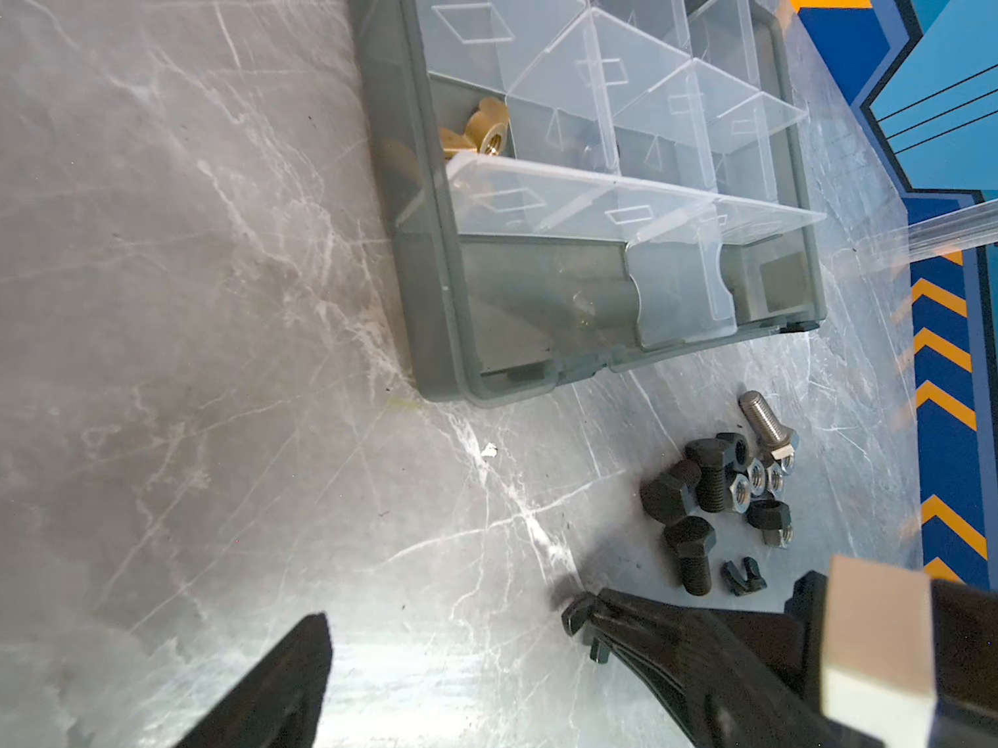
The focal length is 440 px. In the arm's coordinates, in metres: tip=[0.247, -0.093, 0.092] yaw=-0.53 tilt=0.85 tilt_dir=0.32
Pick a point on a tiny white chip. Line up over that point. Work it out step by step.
Tiny white chip: at (490, 449)
Going straight down, the gripper lands at: (367, 564)
Error right in the picture ≈ 0.053 m
Error up in the picture ≈ 0.039 m
Picture right, in the arm's axes = (cos(yaw), sin(yaw)) = (cos(-0.53), sin(-0.53)) = (0.863, -0.506)
Picture up, in the arm's axes = (-sin(yaw), cos(yaw)) = (0.506, 0.863)
Move = error right * picture right + error up * picture up = 0.053 * (0.863, -0.506) + 0.039 * (0.506, 0.863) = (0.065, 0.007) m
Goal = tip + move = (0.247, -0.093) + (0.065, 0.007) = (0.312, -0.086) m
Distance to move = sqrt(0.065^2 + 0.007^2) = 0.065 m
Lined up to begin with (within 0.02 m)? 0.065 >= 0.02, so no
